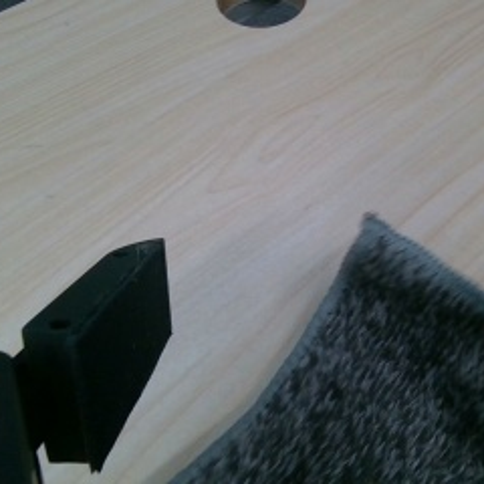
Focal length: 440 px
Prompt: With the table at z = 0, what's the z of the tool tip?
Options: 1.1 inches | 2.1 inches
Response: 2.1 inches

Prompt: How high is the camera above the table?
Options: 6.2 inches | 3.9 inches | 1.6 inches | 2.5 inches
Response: 6.2 inches

